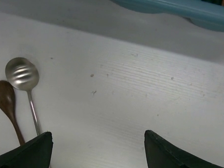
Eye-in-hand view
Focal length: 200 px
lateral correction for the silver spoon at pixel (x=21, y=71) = left
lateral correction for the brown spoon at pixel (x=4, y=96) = left
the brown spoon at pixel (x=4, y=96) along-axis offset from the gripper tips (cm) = 12.8
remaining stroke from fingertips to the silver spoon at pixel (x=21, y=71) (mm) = 150
